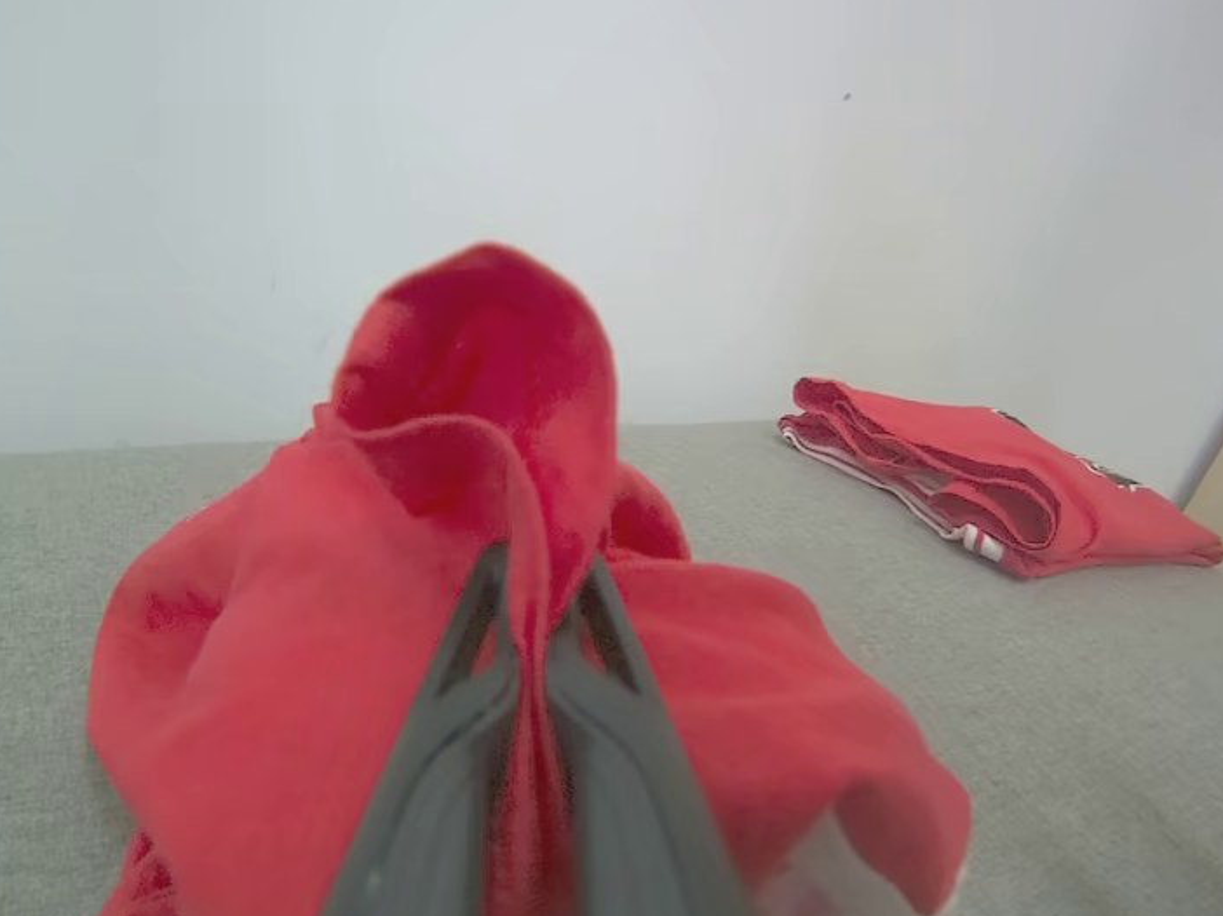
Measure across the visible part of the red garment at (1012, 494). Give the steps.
Physical size: about 20.4 cm
Endpoints: (799, 382), (1142, 563)
Apparent size = sqrt((1142 - 799)^2 + (563 - 382)^2) = 388 px
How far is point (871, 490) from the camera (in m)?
0.45
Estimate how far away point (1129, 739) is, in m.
0.30
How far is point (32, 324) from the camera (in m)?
0.47
